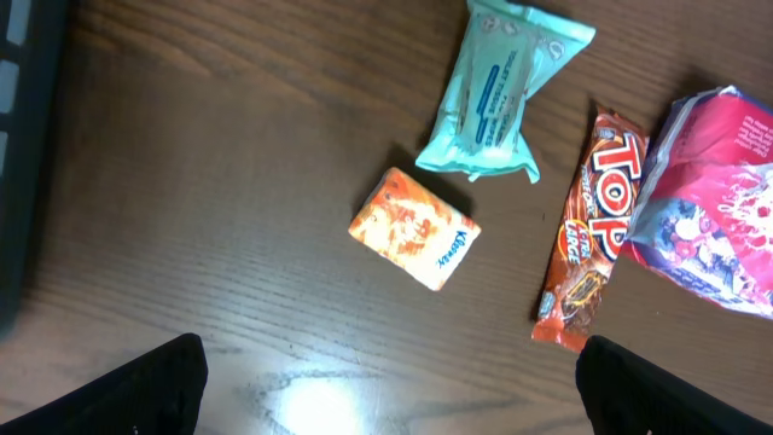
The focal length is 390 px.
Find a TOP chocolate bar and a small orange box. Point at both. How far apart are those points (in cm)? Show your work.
TOP chocolate bar: pixel (593, 230), depth ≈ 28.6 cm
Small orange box: pixel (414, 227), depth ≈ 25.6 cm
Offset across the image ≈ 13.3 cm
Depth offset = 28.6 - 25.6 = 3.0 cm
Total distance = sqrt(offset across the image^2 + depth offset^2) = sqrt(13.3^2 + 3.0^2) = 13.6 cm
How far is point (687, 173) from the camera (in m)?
0.255
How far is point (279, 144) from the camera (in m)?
0.272
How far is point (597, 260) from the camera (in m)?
0.286
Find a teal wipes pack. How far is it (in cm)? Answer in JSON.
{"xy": [501, 90], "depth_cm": 24.3}
